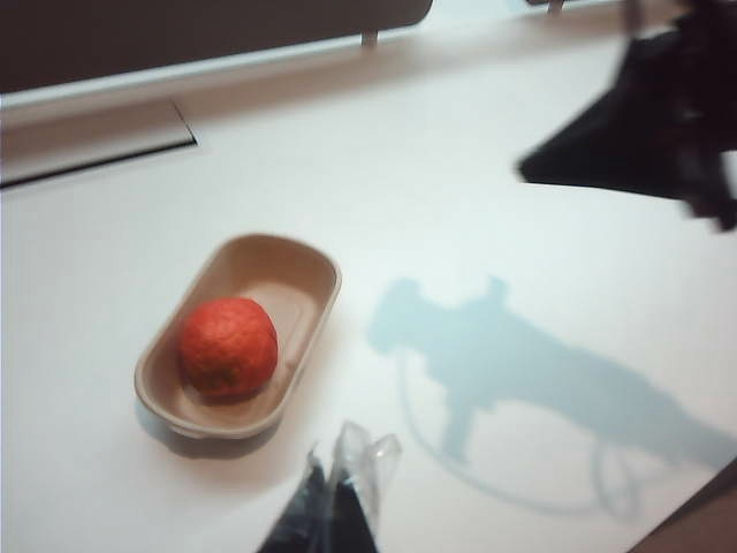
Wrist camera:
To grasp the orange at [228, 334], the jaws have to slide left.
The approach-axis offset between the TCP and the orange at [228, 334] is 24.3 centimetres.
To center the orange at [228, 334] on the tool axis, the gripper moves 10.0 centimetres to the left and 13.8 centimetres down.
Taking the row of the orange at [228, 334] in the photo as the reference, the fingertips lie below it.
